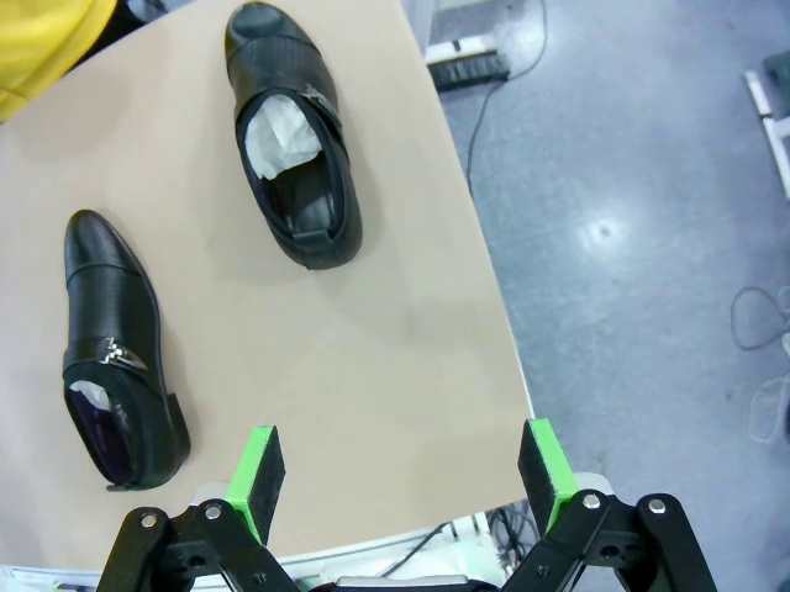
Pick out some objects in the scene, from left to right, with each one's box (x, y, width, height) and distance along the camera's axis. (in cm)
1. black leather shoe: [63, 211, 127, 279]; 32.0 cm
2. black leather shoe: [225, 2, 137, 267]; 35.5 cm
3. white tissue paper: [244, 95, 77, 85]; 31.9 cm
4. black power strip: [428, 51, 82, 41]; 121.4 cm

